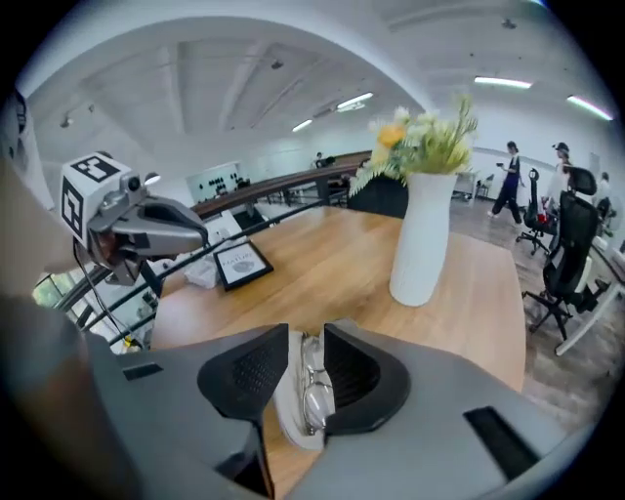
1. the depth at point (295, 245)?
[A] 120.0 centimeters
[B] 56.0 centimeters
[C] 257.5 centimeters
B
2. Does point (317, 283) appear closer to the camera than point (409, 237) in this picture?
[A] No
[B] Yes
A
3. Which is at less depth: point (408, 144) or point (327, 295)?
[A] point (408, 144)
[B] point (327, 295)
A
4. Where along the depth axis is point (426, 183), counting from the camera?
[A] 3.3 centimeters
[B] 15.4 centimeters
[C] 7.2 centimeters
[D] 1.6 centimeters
B
